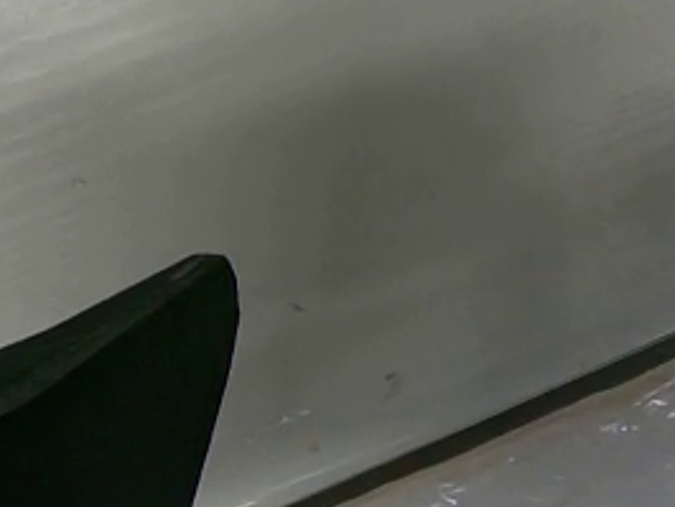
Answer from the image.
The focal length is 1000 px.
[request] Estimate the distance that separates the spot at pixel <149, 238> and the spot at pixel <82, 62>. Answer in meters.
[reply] 0.033
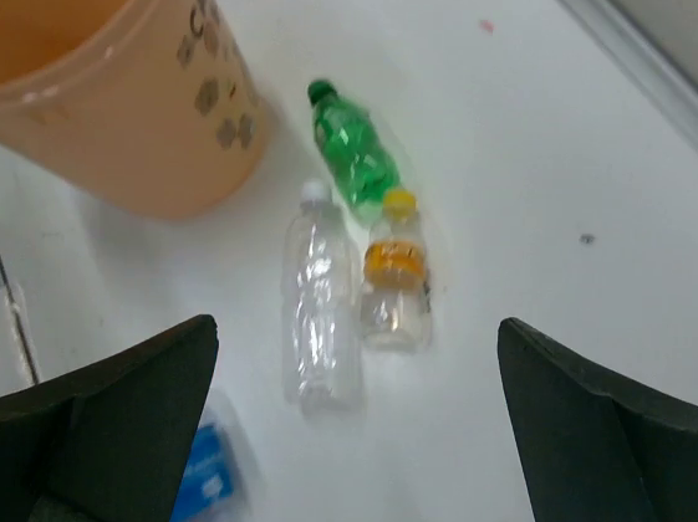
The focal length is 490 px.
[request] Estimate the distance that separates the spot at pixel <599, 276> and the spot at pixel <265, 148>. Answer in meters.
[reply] 0.370
